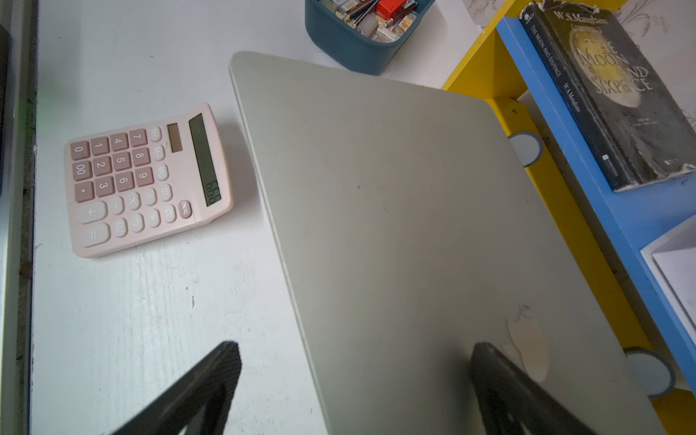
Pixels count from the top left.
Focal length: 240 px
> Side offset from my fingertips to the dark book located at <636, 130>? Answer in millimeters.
291 millimeters right
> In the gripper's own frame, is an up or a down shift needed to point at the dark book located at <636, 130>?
up
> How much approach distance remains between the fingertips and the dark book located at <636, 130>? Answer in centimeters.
19.9 centimeters
